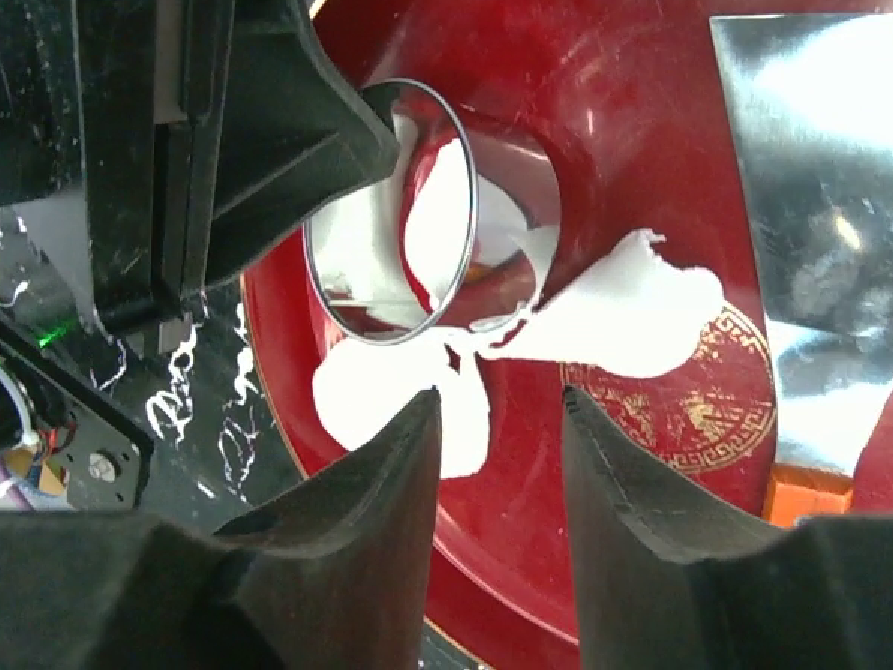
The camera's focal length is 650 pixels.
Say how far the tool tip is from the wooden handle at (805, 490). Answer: I estimate 11 centimeters.
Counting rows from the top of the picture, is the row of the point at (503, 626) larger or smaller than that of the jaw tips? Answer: The row number is larger for the point at (503, 626).
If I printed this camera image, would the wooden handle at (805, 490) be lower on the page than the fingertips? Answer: Yes.
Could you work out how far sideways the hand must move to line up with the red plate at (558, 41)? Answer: It comes to 2 centimeters to the right.
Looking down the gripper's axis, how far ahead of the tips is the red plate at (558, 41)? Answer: About 9 centimeters, forward only.
